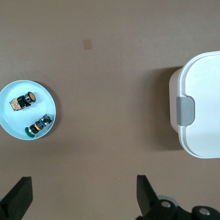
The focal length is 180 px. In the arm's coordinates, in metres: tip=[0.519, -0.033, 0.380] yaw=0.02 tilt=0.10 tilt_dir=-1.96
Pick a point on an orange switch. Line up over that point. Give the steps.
Orange switch: pixel (24, 101)
Where the gripper would land: (98, 109)
Offset right in the image ≈ -0.215 m
Offset up in the image ≈ 0.032 m
Image right, in the arm's axes = (cos(yaw), sin(yaw)) = (cos(0.02), sin(0.02)) = (1.000, 0.020)
Image up, in the arm's axes = (-sin(yaw), cos(yaw)) = (-0.020, 1.000)
Move = offset right × image right + offset up × image up = -0.215 × (1.000, 0.020) + 0.032 × (-0.020, 1.000) = (-0.216, 0.028) m
Goal = tip + move = (0.519, -0.033) + (-0.216, 0.028) = (0.303, -0.005) m
Length of the move = √((-0.216)² + 0.028²) = 0.218 m
Lined up before moving (within 0.02 m)? 0.218 ≥ 0.02, so no
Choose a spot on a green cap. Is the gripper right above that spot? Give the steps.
Green cap: pixel (39, 126)
Where the gripper would land: (98, 109)
Offset right in the image ≈ -0.176 m
Offset up in the image ≈ -0.043 m
Image right, in the arm's axes = (cos(yaw), sin(yaw)) = (cos(0.02), sin(0.02)) = (1.000, 0.020)
Image up, in the arm's axes = (-sin(yaw), cos(yaw)) = (-0.020, 1.000)
Move = offset right × image right + offset up × image up = -0.176 × (1.000, 0.020) + (-0.043) × (-0.020, 1.000) = (-0.175, -0.047) m
Goal = tip + move = (0.519, -0.033) + (-0.175, -0.047) = (0.344, -0.080) m
Length of the move = √((-0.175)² + (-0.047)²) = 0.181 m
Lined up (within 0.02 m)? 0.181 ≥ 0.02, so no
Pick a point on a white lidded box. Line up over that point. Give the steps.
White lidded box: pixel (211, 106)
Where the gripper would land: (98, 109)
Offset right in the image ≈ 0.250 m
Offset up in the image ≈ 0.029 m
Image right, in the arm's axes = (cos(yaw), sin(yaw)) = (cos(0.02), sin(0.02)) = (1.000, 0.020)
Image up, in the arm's axes = (-sin(yaw), cos(yaw)) = (-0.020, 1.000)
Move = offset right × image right + offset up × image up = 0.250 × (1.000, 0.020) + 0.029 × (-0.020, 1.000) = (0.249, 0.034) m
Goal = tip + move = (0.519, -0.033) + (0.249, 0.034) = (0.768, 0.001) m
Length of the move = √(0.249² + 0.034²) = 0.251 m
Lined up before moving (within 0.02 m)? 0.251 ≥ 0.02, so no
